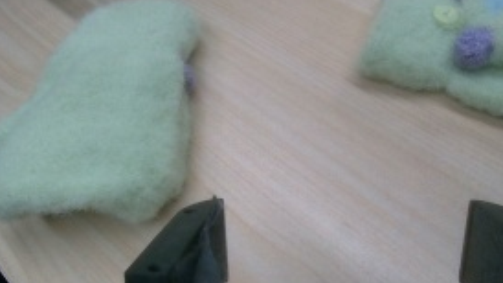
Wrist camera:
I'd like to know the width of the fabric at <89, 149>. Roughly 69mm.
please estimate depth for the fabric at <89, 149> Roughly 140mm.
